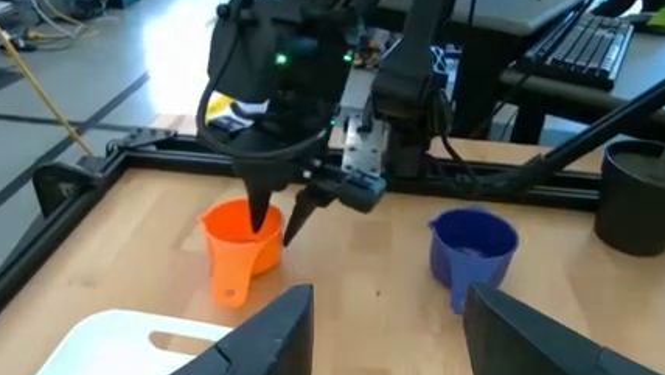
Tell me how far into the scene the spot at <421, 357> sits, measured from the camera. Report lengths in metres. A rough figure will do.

0.42

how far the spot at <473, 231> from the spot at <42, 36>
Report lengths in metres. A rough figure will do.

4.49

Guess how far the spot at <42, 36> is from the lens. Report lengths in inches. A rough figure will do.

161

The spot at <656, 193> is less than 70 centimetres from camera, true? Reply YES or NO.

YES

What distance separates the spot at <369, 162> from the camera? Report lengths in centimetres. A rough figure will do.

67

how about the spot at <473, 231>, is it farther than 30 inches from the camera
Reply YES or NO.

NO

